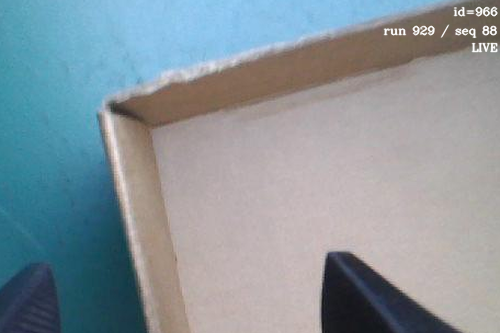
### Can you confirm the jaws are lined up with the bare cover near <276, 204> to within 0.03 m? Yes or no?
no

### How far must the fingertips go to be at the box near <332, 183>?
0.165 m

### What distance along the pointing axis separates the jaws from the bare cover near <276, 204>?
0.138 m

